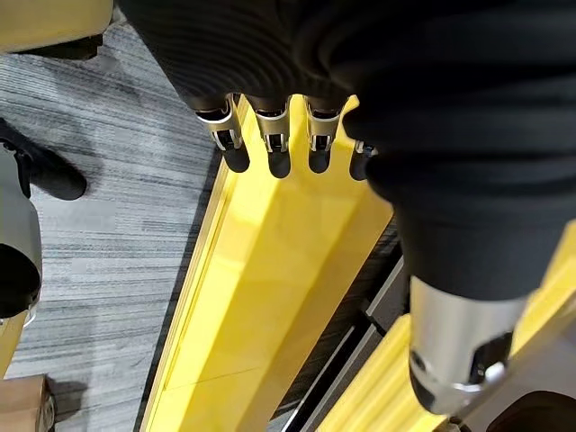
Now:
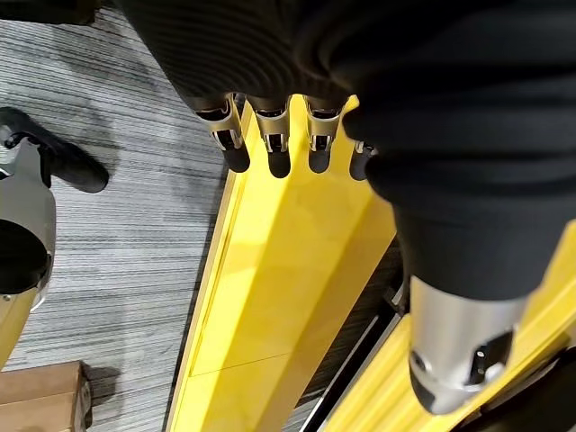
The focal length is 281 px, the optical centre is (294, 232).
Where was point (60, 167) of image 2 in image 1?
[37, 174]
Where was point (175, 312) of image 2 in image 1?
[148, 324]
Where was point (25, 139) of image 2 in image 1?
[1, 144]
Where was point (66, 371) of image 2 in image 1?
[29, 385]
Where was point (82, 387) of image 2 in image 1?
[45, 402]
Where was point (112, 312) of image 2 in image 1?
[81, 324]
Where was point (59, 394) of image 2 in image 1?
[22, 410]
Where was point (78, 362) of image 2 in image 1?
[43, 376]
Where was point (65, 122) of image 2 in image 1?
[44, 129]
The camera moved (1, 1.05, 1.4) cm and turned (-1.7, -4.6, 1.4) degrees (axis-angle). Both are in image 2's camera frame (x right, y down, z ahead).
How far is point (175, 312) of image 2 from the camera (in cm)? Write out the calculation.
In image 1: (148, 324)
Lens distortion: small
Corrected for the turn = (148, 324) rotated by (1.7, 4.6, -1.4) degrees = (179, 315)
Shift in x = 179 - 175 = 4 px, too small to triangulate
Depth by eye ~ 84.8 cm
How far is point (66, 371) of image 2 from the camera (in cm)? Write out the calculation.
In image 1: (29, 385)
Lens distortion: small
Corrected for the turn = (29, 385) rotated by (1.7, 4.6, -1.4) degrees = (75, 370)
Shift in x = 75 - 66 = 9 px, too small to triangulate
Depth by eye ~ 74.0 cm
